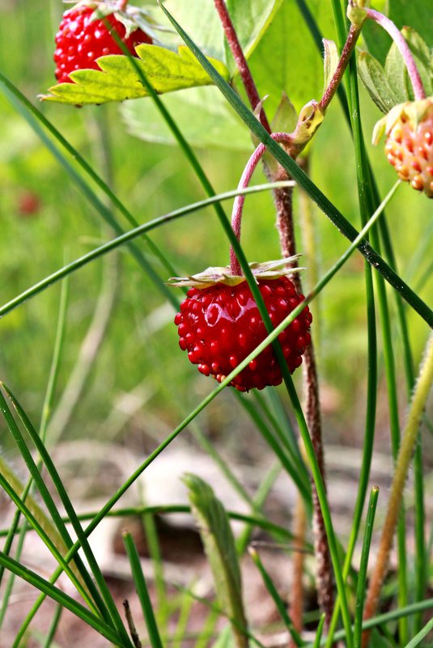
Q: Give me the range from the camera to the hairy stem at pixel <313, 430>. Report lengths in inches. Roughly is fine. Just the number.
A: 5
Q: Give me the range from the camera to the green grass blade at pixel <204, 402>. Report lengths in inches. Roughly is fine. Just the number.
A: 4
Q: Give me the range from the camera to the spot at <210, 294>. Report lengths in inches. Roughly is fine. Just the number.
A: 4
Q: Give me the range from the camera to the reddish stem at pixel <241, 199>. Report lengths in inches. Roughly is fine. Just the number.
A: 4
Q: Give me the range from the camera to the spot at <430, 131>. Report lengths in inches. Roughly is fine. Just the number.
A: 3
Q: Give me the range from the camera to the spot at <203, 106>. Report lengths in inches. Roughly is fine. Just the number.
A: 6
